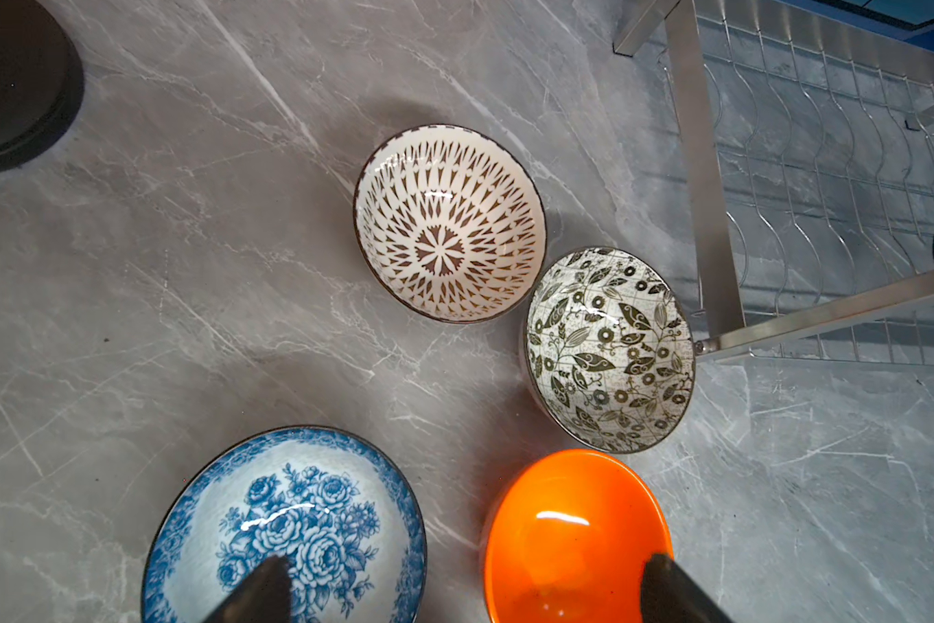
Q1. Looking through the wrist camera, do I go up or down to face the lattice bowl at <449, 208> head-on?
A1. Up.

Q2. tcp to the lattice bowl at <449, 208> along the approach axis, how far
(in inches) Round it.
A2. 10 inches.

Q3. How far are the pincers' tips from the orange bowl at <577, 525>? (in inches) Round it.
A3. 8 inches.

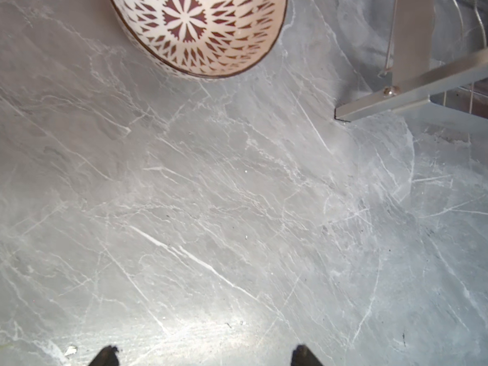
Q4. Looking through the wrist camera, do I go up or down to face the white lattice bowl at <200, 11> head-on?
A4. Up.

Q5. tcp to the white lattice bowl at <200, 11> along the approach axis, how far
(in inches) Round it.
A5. 7 inches.

